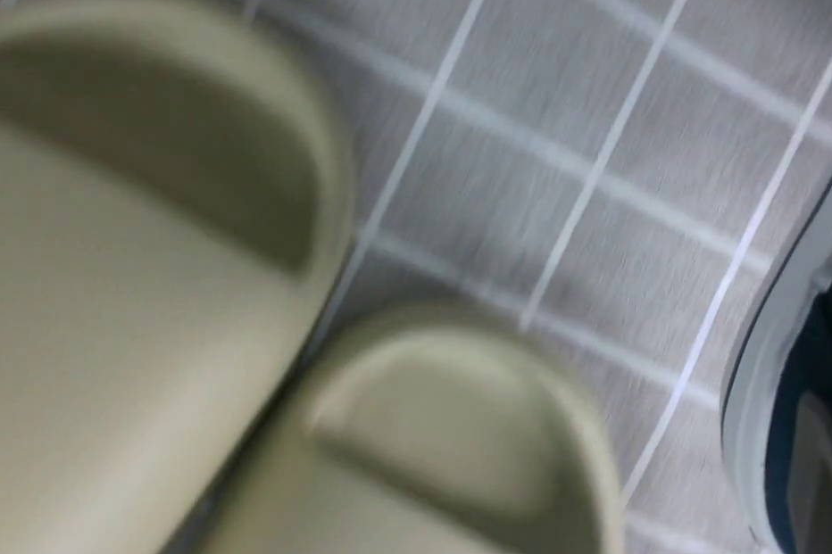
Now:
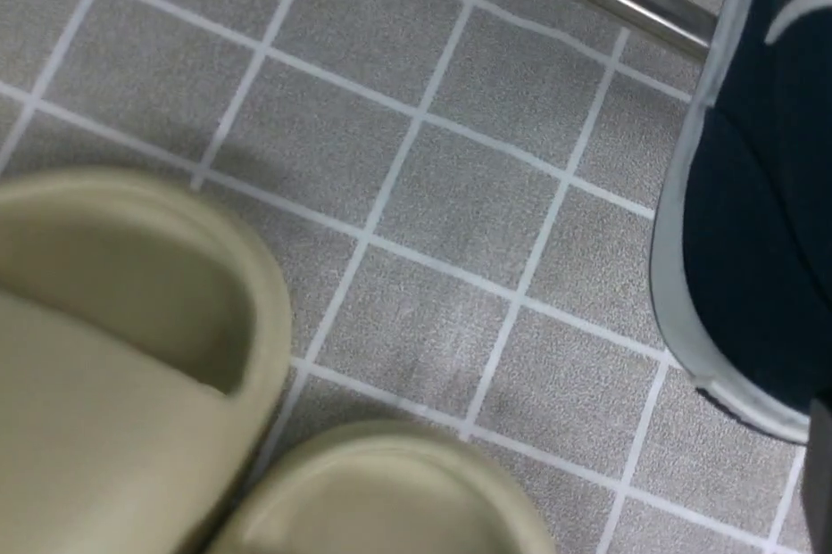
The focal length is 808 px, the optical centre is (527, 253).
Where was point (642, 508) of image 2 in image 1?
[695, 405]
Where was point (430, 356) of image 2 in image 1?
[498, 233]
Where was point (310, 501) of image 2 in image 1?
[374, 384]
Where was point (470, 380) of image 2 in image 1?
[536, 263]
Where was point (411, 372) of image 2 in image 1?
[476, 249]
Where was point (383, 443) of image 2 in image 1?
[451, 331]
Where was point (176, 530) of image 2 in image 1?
[242, 414]
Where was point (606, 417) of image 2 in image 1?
[673, 311]
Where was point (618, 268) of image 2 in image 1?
[707, 155]
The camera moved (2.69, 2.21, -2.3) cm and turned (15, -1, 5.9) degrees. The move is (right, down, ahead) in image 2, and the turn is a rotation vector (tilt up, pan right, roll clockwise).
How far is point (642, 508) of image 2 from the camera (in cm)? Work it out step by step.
Same point in image 1: (695, 405)
Lens distortion: small
Without the rotation = (695, 405) rotated by (-15, 1, -5.9) degrees = (753, 620)
Shift in y = 620 - 508 = 112 px
Pixels from centre = 620 - 253 = 367 px
Depth = (focal length * move down - pixels from centre * move ahead) / shift = (808 * 2.21 - 367 * (-2.3)) / 112 = (1785.68 - (-844.1)) / 112 = 2629.78 / 112 = 23.5 cm
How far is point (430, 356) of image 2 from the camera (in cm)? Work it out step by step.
Same point in image 1: (498, 233)
Lens distortion: small
Without the rotation = (498, 233) rotated by (-15, 1, -5.9) degrees = (521, 450)
Shift in y = 450 - 356 = 94 px
Pixels from centre = 450 - 253 = 197 px
Depth = (focal length * move down - pixels from centre * move ahead) / shift = (808 * 2.21 - 197 * (-2.3)) / 94 = (1785.68 - (-453.1)) / 94 = 2238.78 / 94 = 23.8 cm
